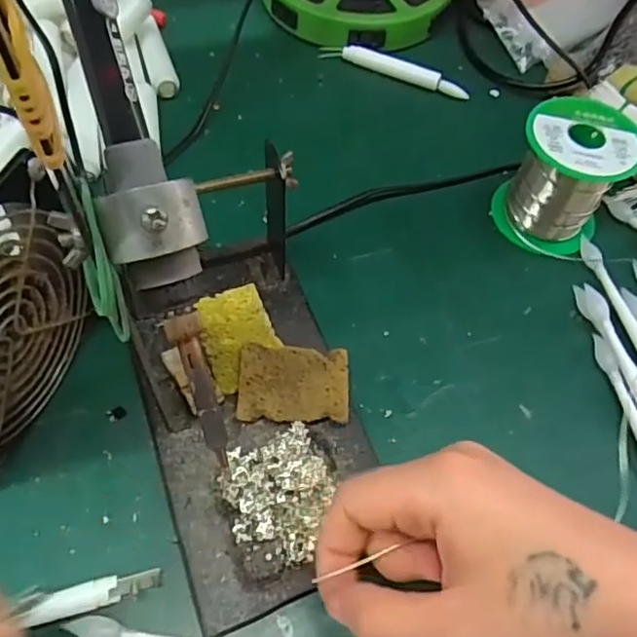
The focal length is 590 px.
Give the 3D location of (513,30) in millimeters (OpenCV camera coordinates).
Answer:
(153, -225, 462)

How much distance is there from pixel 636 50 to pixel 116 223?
432 mm

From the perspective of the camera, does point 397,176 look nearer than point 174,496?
No

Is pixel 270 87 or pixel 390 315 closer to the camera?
pixel 390 315

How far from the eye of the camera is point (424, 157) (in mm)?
421

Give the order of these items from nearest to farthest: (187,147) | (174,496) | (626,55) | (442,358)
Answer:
(174,496)
(442,358)
(187,147)
(626,55)

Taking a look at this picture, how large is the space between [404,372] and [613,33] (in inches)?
12.52

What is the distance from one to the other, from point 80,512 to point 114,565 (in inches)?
1.19

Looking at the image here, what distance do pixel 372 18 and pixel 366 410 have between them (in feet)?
1.001

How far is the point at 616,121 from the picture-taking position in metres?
0.344

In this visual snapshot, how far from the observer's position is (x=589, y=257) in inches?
14.79

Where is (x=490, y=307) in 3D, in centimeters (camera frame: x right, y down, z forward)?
(10.3, -0.7, 35.5)

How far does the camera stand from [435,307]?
353 mm

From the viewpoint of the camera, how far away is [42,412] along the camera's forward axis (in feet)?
0.995

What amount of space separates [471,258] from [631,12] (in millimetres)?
250

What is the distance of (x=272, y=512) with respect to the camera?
277 mm

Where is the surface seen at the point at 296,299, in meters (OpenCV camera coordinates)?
(-0.013, -0.011, 0.338)

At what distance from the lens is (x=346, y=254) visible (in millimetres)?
368

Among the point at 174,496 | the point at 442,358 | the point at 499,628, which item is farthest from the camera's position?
the point at 442,358

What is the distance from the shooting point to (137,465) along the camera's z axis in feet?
0.968

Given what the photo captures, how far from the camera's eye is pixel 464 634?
0.183 m

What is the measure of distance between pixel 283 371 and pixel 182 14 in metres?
0.334
